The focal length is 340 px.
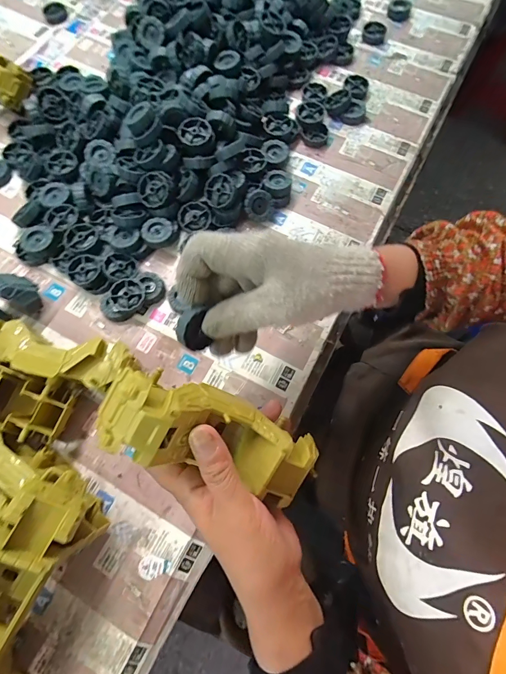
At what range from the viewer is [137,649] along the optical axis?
0.329m

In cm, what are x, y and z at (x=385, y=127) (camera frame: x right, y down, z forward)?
(19.5, -30.7, 49.6)

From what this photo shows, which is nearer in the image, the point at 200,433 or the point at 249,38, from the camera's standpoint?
the point at 200,433

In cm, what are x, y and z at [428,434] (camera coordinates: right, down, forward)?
(14.6, 8.0, 28.6)

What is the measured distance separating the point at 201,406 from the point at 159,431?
32mm

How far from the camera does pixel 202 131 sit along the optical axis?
0.429m

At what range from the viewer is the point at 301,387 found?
38.7 centimetres

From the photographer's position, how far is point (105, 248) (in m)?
0.429

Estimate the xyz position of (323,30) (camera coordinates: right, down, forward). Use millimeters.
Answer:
(109, -471, 518)

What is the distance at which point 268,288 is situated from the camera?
260 millimetres

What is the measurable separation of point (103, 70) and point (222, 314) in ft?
1.687

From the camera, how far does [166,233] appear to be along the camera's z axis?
16.70 inches

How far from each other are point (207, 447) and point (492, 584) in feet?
0.599

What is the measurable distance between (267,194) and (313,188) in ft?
0.252

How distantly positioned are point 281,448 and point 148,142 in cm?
39.7

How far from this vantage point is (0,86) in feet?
1.505

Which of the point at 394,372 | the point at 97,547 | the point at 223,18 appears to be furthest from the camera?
the point at 223,18

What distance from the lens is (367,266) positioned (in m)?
0.273

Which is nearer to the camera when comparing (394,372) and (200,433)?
(200,433)

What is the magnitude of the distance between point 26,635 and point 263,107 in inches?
26.20

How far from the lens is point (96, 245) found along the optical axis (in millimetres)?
430

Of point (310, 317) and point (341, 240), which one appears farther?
point (341, 240)

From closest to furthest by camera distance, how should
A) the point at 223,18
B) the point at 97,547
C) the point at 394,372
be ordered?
1. the point at 97,547
2. the point at 394,372
3. the point at 223,18
